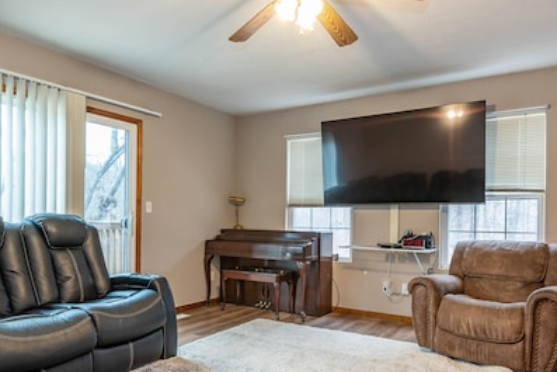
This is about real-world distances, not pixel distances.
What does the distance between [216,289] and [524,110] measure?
12.9ft

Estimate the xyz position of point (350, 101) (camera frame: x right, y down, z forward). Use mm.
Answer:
(832, -964, 4919)

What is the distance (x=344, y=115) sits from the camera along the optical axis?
4.94m

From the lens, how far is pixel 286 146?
5.37 m

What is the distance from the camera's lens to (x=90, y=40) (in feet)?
11.1

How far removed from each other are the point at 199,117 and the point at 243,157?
0.86 metres

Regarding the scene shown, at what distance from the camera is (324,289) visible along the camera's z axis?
15.3 feet

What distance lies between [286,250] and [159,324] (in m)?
1.87

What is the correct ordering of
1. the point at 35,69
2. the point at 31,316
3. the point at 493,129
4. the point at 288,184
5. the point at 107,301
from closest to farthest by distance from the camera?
1. the point at 31,316
2. the point at 107,301
3. the point at 35,69
4. the point at 493,129
5. the point at 288,184

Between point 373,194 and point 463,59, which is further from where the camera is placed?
point 373,194

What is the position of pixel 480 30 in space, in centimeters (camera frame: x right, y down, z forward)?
(147, -112, 312)

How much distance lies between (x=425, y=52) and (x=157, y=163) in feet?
9.41

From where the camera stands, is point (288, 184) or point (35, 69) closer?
point (35, 69)

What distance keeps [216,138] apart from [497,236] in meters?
3.44

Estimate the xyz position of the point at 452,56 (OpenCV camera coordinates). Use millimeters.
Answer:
(1477, -1083, 3623)

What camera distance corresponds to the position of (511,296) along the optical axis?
330 centimetres

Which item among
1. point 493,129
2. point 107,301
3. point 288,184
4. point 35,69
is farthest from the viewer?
point 288,184

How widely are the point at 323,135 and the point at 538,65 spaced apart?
2125 millimetres

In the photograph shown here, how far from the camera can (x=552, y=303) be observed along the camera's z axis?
2691mm

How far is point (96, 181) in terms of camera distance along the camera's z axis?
399 cm

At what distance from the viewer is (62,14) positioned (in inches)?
117

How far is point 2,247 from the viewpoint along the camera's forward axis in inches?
108

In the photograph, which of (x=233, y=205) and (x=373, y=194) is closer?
(x=373, y=194)
